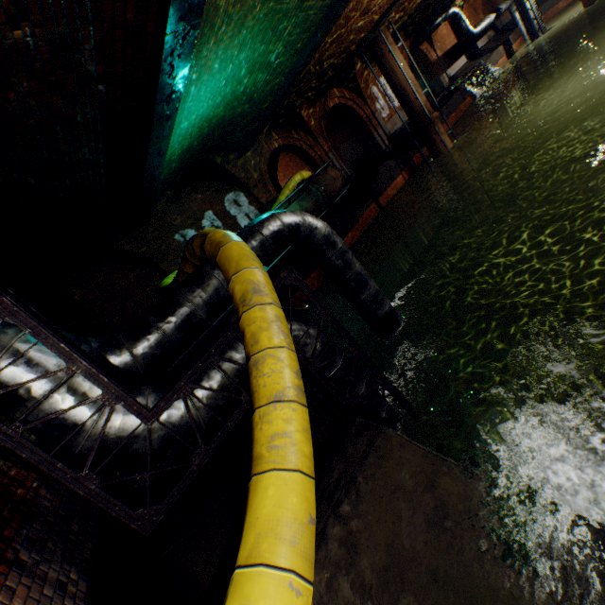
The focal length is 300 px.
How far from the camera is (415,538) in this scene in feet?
6.01

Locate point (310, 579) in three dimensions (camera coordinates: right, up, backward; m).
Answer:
(0.04, -1.33, -1.45)

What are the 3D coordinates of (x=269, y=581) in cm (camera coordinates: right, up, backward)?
(-15, -126, -136)

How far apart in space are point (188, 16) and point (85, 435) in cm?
458

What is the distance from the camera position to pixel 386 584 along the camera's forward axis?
1737 mm

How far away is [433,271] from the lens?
14.0 meters

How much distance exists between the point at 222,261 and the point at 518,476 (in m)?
7.24

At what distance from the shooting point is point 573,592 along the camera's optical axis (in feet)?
4.50

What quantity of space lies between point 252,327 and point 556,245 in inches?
507

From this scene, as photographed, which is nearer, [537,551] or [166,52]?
[537,551]

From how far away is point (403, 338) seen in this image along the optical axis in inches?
234

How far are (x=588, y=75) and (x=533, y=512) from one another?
29.8 m

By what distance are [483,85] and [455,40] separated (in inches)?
269

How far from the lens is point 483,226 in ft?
48.3

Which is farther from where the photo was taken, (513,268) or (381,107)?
(381,107)

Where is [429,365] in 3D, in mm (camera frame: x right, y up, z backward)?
(2606, -1288, -6199)

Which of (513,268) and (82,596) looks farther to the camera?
(513,268)

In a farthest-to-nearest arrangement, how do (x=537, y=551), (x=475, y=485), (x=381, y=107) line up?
(x=381, y=107)
(x=475, y=485)
(x=537, y=551)

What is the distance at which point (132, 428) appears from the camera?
2588mm

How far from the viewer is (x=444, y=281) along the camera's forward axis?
43.5 ft

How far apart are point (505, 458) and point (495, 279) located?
7233 millimetres

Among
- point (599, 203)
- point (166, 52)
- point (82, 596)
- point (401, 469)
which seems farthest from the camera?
point (599, 203)

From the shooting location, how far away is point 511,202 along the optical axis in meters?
14.9
